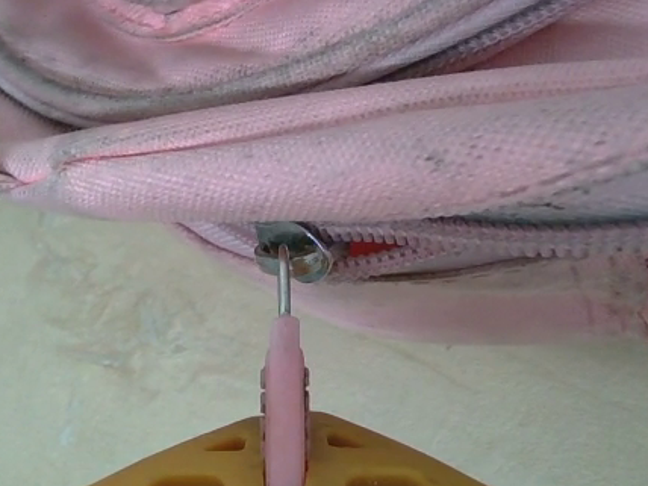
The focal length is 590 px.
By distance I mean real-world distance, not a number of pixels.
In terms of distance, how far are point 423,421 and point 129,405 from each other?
0.354ft

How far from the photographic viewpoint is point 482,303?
153 millimetres

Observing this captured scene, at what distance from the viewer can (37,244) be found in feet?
0.784

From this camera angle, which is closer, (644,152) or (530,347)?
(644,152)

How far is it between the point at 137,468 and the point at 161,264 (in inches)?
5.78

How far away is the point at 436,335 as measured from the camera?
16.5 centimetres

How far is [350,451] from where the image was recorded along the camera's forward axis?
0.079 meters

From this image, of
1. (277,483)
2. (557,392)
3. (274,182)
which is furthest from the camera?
(557,392)

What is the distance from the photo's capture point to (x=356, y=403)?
182mm

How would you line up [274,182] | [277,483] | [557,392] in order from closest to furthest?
[277,483], [274,182], [557,392]

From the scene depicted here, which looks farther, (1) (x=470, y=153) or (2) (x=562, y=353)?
(2) (x=562, y=353)

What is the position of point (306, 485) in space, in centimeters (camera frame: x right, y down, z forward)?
(-0.2, 2.9, 7.1)

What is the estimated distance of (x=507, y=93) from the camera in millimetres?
99

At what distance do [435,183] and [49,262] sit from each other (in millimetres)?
193

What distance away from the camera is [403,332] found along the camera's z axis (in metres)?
0.168

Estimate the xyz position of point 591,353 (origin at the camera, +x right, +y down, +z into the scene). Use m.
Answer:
(0.070, 0.029, 0.160)

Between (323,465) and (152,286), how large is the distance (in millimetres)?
154

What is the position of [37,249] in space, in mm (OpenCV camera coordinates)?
(-119, 3, 239)

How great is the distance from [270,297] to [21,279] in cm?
11.7

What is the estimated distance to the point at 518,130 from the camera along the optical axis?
0.302 feet

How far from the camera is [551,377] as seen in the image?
163 millimetres

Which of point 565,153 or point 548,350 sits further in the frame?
point 548,350
